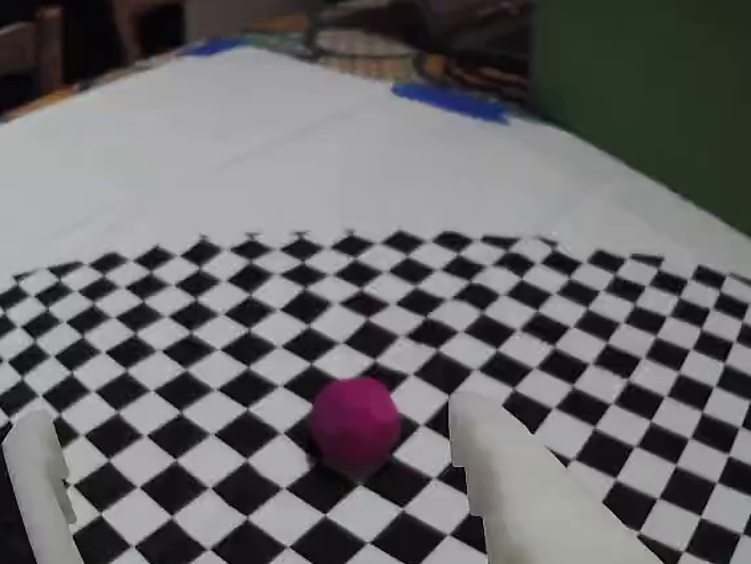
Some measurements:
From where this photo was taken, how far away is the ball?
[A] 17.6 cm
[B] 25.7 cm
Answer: B
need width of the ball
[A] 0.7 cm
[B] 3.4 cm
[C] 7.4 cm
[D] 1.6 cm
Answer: B
